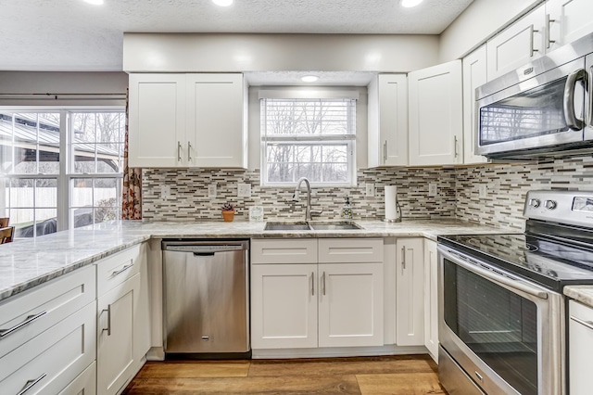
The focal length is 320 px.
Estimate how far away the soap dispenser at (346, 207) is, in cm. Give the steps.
Endpoints: (347, 197), (346, 219)
Actual size ~ 19.2 cm
Apparent size = sqrt((347 - 346)**2 + (219 - 197)**2) = 22 px
Distance = focal length * actual size / apparent size = 320 * 19.2 / 22 = 279.3 cm
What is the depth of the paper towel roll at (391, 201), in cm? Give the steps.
Endpoints: (389, 185), (391, 221)
Actual size ~ 29.8 cm
Apparent size = sqrt((391 - 389)**2 + (221 - 185)**2) = 36 px
Distance = focal length * actual size / apparent size = 320 * 29.8 / 36 = 264.9 cm
